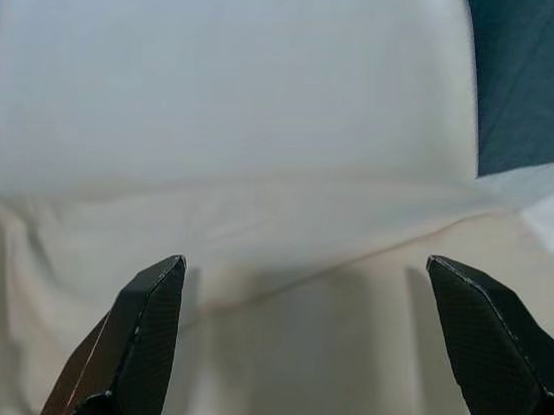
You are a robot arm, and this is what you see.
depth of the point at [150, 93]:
0.218m.
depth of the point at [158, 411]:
0.083m.
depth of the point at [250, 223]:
0.197m.
